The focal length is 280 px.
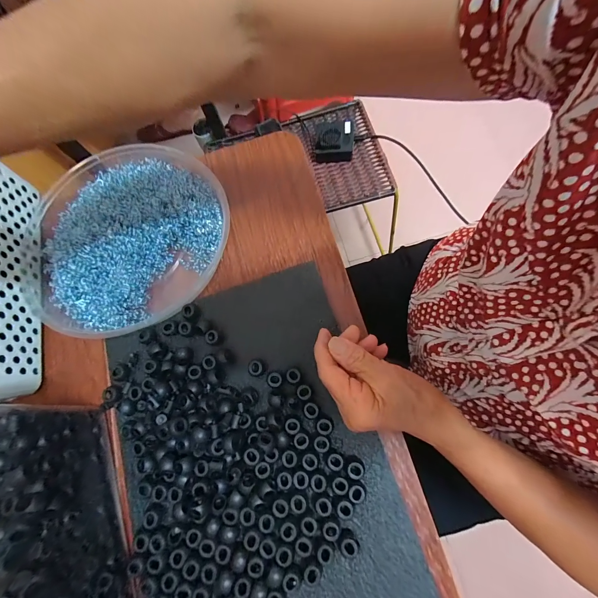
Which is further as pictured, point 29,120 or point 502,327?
point 502,327

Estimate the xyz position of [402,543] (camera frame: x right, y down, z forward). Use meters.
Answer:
(0.090, 0.212, 0.245)

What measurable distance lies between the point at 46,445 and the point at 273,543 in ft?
0.67

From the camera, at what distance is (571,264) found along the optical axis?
7.08 inches

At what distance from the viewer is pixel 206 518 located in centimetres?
25.3

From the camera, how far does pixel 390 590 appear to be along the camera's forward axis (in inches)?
9.33

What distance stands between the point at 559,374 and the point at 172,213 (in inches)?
15.25

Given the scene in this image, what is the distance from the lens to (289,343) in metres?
0.31

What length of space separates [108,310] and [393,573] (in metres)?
0.37

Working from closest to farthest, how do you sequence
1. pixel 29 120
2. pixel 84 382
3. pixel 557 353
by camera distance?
pixel 29 120
pixel 557 353
pixel 84 382

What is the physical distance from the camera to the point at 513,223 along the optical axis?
6.94 inches

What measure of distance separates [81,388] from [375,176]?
0.59 m

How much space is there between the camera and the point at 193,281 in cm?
32.5

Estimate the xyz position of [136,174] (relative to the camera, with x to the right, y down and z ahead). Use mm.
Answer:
(-189, -145, 330)

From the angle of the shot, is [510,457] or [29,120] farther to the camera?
[510,457]

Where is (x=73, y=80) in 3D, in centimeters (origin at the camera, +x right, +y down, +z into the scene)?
(-11.8, -11.5, 14.9)

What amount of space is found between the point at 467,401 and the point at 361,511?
157 mm

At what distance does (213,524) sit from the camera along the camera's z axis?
251 mm

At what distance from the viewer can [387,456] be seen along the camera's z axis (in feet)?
0.87

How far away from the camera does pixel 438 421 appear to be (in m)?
0.22

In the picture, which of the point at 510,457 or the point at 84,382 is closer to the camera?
the point at 510,457

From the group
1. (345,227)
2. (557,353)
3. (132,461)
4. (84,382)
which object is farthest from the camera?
(345,227)

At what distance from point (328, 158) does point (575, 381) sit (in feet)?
1.82
